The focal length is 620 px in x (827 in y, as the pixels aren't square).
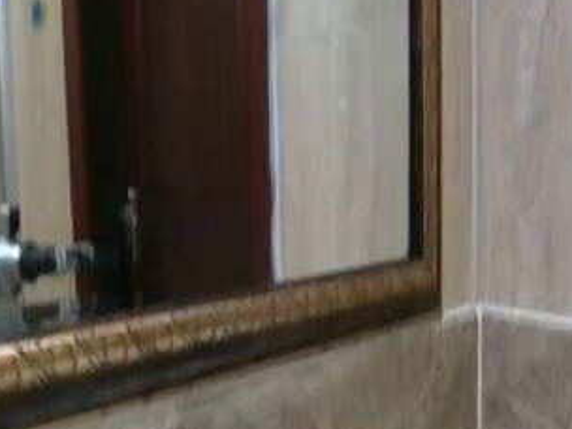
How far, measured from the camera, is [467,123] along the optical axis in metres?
0.75

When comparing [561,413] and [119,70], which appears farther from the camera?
[119,70]

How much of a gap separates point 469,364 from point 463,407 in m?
0.04

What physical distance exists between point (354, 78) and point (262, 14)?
209mm

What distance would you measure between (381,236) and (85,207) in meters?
0.91

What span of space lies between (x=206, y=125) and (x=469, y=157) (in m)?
0.68

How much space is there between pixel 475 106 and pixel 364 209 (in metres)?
0.20

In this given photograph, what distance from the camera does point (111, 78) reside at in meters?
1.56

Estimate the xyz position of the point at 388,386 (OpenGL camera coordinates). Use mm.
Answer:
(104, -133, -631)

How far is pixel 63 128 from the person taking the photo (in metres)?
1.74

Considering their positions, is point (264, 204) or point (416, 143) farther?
point (264, 204)

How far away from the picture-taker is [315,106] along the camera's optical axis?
0.95 m

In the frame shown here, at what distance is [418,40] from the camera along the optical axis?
2.135 feet

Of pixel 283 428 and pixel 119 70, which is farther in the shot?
pixel 119 70

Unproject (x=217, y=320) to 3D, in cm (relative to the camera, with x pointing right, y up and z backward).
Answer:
(-5.5, -6.3, -47.8)

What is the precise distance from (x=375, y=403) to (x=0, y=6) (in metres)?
1.61

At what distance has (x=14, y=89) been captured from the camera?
1.76 metres

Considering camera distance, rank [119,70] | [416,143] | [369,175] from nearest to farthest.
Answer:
1. [416,143]
2. [369,175]
3. [119,70]

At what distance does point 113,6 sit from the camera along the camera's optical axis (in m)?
1.56

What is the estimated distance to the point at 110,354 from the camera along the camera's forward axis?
41.4 centimetres

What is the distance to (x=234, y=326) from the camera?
488mm

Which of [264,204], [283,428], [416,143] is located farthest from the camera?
[264,204]

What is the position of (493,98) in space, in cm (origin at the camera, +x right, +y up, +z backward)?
(24.0, 10.0, -74.2)
